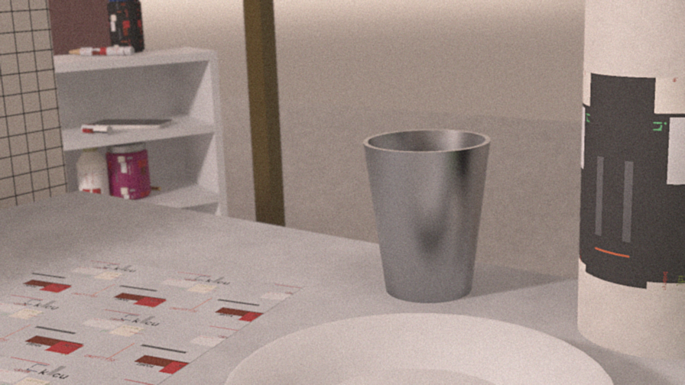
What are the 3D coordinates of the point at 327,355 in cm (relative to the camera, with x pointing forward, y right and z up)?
(50.0, -0.8, -8.8)

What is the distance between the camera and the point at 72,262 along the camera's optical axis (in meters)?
0.721

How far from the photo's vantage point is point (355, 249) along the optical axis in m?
0.729

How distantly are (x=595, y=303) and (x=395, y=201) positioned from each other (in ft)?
0.458

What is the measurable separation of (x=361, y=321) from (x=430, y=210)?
0.314ft

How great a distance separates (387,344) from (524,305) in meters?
0.125

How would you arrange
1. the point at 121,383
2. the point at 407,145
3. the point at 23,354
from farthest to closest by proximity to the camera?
1. the point at 407,145
2. the point at 23,354
3. the point at 121,383

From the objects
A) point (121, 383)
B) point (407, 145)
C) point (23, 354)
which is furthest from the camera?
point (407, 145)

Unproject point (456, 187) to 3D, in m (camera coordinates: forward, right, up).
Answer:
(0.580, 0.071, 0.003)

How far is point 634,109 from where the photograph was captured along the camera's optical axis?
48.4cm

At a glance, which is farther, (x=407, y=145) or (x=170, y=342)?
(x=407, y=145)

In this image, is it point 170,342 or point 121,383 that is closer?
point 121,383

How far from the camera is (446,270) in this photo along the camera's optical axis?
59.9 centimetres

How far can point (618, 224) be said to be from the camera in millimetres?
503

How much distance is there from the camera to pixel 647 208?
491 millimetres

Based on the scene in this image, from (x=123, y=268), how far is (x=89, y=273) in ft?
0.082

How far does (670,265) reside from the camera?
49.5 centimetres

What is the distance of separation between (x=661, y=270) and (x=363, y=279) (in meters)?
0.226

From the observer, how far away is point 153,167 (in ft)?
6.563

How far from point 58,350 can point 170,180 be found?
1494mm

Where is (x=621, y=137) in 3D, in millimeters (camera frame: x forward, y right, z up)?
(492, 149, 29)

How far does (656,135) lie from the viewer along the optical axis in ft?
1.579

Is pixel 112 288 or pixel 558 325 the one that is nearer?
pixel 558 325
